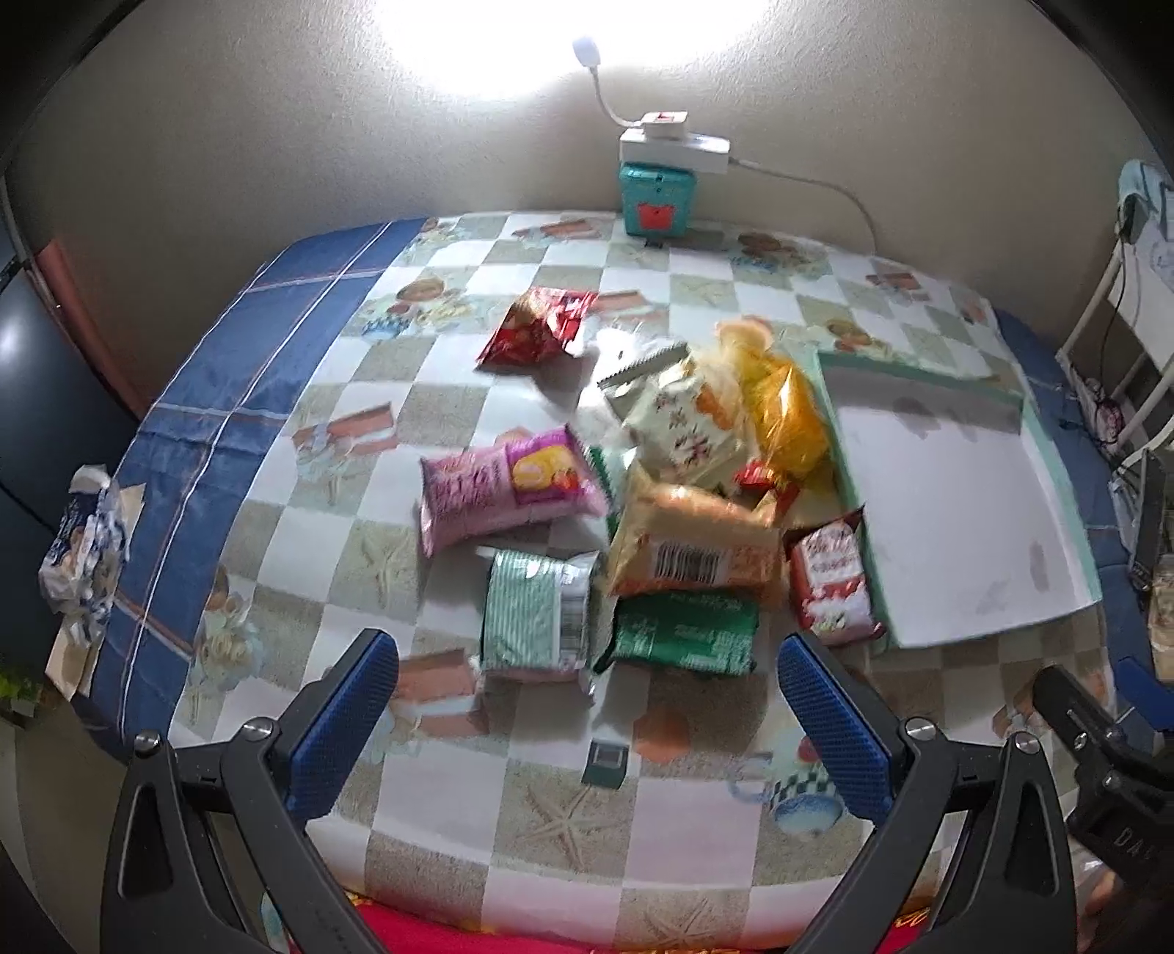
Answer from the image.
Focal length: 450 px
(1) Pushing the yellow bag at (782,410) leftward: does that bring it nearer the image centre?
Solution: yes
(2) After turning the printed photo 360 degrees, which side of the red-and-white pack at (833,580) is the teal gadget at (655,205) on, right or left?
Solution: left
(3) A cursor meant for the pink pack at (507,487) was placed on the red-and-white pack at (833,580) by mistake. Which direction, as seen in this photo, corrects it: left or right?
Solution: left
(4) To turn away from the yellow bag at (782,410), should the wrist camera pan left or right?
Solution: left
